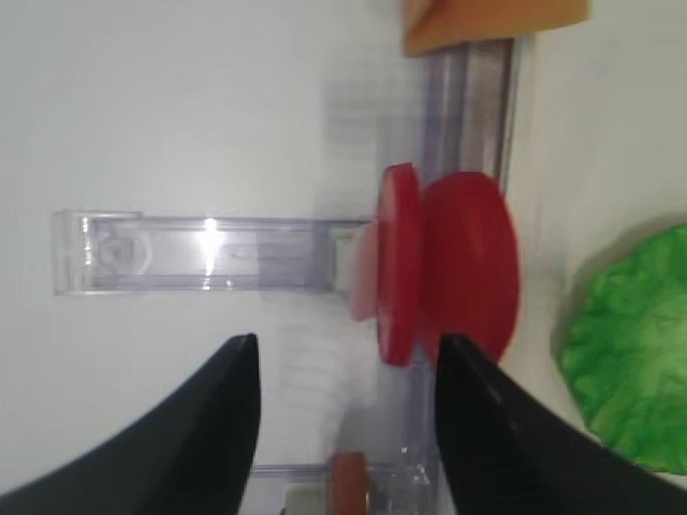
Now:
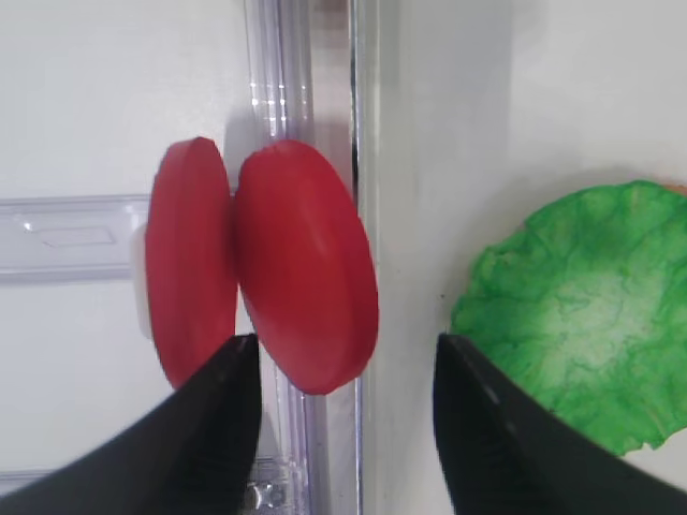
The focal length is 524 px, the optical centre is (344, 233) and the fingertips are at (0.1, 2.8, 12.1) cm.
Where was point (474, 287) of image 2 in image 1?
[589, 302]
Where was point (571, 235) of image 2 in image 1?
[667, 262]
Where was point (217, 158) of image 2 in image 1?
[416, 181]
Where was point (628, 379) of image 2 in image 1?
out of view
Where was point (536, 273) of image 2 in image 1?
[638, 293]
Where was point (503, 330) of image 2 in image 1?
[609, 342]
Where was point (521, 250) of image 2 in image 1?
[627, 272]
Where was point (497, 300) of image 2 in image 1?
[605, 315]
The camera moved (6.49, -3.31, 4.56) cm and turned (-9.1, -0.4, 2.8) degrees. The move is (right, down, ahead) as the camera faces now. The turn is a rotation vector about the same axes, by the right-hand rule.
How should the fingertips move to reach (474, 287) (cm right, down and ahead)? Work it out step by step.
Same point in image 1: (589, 302)
Lens distortion: small
Corrected for the turn = (589, 302) rotated by (9.1, 0.4, -2.8) degrees = (593, 206)
Shift in x = 593 − 474 = 119 px
Pixels from centre = 593 − 344 = 249 px
Depth = (focal length × move right − pixels from centre × move ahead) / shift = (524 × 6.49 − 249 × 4.56) / 119 = (3400.76 − 1135.44) / 119 = 2265.32 / 119 = 19.0 cm
Right of the camera = (x − centre x) × depth / focal length = (474 − 344) × 19.0 / 524 = 4.7 cm
Down from the camera = (y − centre y) × depth / focal length = (287 − 233) × 19.0 / 524 = 2.0 cm
Offset = (right, down, depth) − fingertips = (4.7, 2.0, 19.0) − (0.1, 2.8, 12.1) = (4.6, -0.8, 6.9) cm
Would closing now pinch that exact spot? no
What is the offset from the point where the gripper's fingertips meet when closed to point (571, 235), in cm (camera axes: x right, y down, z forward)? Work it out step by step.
Same point in image 1: (667, 262)
Lens distortion: small
Corrected for the turn = (667, 262) rotated by (9.1, 0.4, -2.8) degrees = (673, 162)
Shift in x = 673 − 571 = 102 px
Pixels from centre = 673 − 344 = 329 px
Depth = (focal length × move right − pixels from centre × move ahead) / shift = (524 × 6.49 − 329 × 4.56) / 102 = (3400.76 − 1500.24) / 102 = 1900.52 / 102 = 18.6 cm
Right of the camera = (x − centre x) × depth / focal length = (571 − 344) × 18.6 / 524 = 8.1 cm
Down from the camera = (y − centre y) × depth / focal length = (235 − 233) × 18.6 / 524 = 0.1 cm
Offset = (right, down, depth) − fingertips = (8.1, 0.1, 18.6) − (0.1, 2.8, 12.1) = (8.0, -2.7, 6.5) cm
Would closing now pinch that exact spot? no
